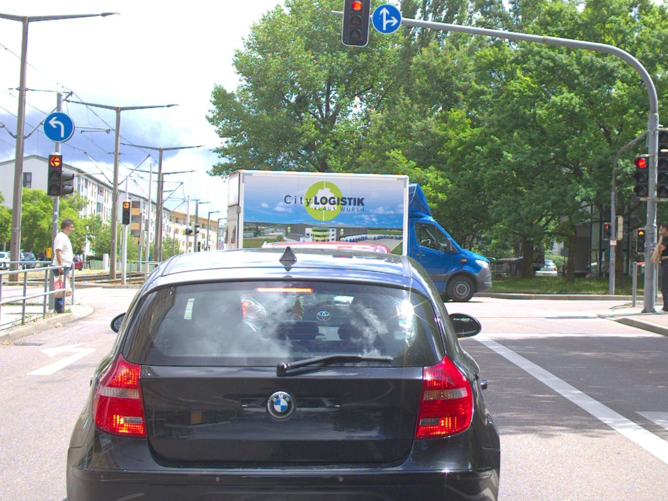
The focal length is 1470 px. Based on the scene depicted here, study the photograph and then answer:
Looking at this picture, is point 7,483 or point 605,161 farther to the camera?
point 605,161

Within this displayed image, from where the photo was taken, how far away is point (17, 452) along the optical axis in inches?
399

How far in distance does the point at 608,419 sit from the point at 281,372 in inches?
293

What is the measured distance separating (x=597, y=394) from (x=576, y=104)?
4191cm

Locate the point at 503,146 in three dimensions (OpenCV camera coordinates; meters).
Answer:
(7.13, -4.33, 62.00)

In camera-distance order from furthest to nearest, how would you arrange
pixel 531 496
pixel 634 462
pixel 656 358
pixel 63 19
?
1. pixel 63 19
2. pixel 656 358
3. pixel 634 462
4. pixel 531 496

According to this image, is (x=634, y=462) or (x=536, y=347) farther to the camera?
(x=536, y=347)

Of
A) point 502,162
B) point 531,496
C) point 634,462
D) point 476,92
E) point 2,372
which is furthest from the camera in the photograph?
point 476,92

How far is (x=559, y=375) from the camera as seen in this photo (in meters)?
16.5

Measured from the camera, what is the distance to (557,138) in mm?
62554

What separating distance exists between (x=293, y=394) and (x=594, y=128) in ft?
191

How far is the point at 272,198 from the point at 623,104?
2341 cm

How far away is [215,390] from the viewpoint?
5362 mm

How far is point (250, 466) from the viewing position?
5.28m

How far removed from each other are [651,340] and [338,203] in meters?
16.5

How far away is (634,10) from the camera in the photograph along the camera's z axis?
192ft

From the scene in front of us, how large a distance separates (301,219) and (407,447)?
32570 mm

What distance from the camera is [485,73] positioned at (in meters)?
68.2

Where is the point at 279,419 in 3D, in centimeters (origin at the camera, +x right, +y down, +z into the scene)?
(-20, 60, 528)

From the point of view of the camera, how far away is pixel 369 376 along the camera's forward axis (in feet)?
17.6

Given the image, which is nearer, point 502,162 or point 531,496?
point 531,496

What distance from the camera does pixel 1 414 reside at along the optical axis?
482 inches

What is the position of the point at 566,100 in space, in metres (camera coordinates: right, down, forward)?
(8.78, -5.64, 55.59)
